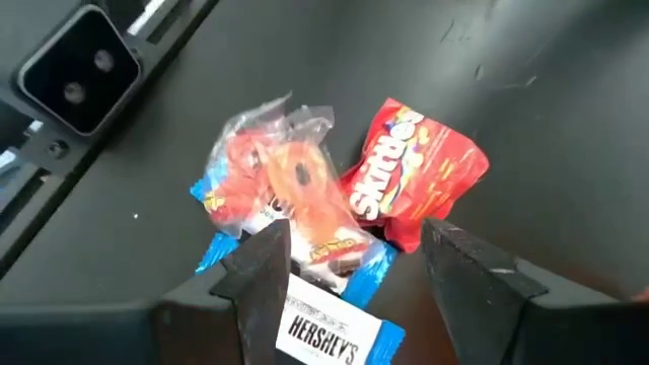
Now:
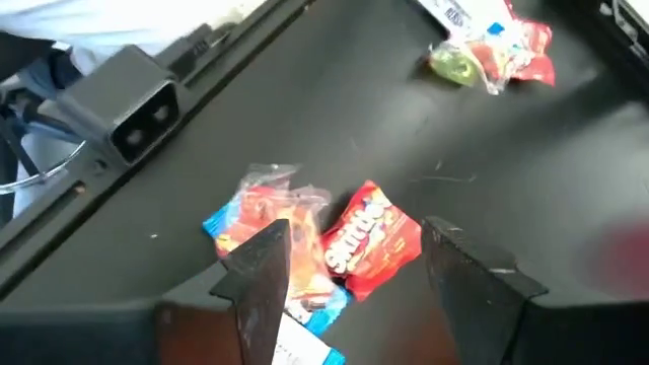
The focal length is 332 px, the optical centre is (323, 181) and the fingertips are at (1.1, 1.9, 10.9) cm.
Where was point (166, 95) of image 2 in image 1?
[103, 35]
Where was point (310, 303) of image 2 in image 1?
[341, 263]
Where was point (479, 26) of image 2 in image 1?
out of view
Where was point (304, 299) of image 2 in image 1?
[331, 260]
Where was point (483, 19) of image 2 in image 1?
out of view
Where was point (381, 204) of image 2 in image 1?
[410, 120]
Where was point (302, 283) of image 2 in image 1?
[323, 239]
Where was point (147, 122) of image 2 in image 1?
[86, 72]
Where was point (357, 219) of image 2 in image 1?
[382, 147]
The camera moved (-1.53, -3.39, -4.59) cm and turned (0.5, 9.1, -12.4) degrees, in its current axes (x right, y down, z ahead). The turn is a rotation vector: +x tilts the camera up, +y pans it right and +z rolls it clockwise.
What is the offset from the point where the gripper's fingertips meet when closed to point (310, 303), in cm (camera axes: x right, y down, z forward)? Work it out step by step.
Match in image 1: (341, 263)
Lens distortion: small
Corrected for the turn = (341, 263) rotated by (-0.5, -9.1, 12.4) degrees = (270, 263)
Parallax in x = 270 - 310 = -40 px
Pixels from centre = 270 - 323 = -53 px
Depth = (focal length · move right - pixels from centre · move ahead) / parallax = (332 · (-1.53) - (-53) · (-4.59)) / (-40) = (-507.96 - 243.27) / (-40) = -751.23 / (-40) = 18.8 cm
Right of the camera = (x - centre x) · depth / focal length = (310 - 323) · 18.8 / 332 = -0.7 cm
Down from the camera = (y - centre y) · depth / focal length = (303 - 181) · 18.8 / 332 = 6.9 cm
From the fingertips = (right, down, depth) - fingertips = (-0.7, 6.9, 18.8) - (1.1, 1.9, 10.9) = (-1.8, 5.0, 7.9) cm
Between the fingers? no
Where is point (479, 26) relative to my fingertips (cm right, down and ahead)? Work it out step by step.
Match in image 1: out of view, so can't triangulate
Depth ≈ 28.6 cm
Right of the camera ≈ 13.5 cm
Down from the camera ≈ -13.5 cm
From the fingertips = (right, down, depth) - fingertips = (13.5, -13.5, 28.6) - (1.1, 1.9, 10.9) = (12.4, -15.4, 17.7) cm
Between the fingers? no
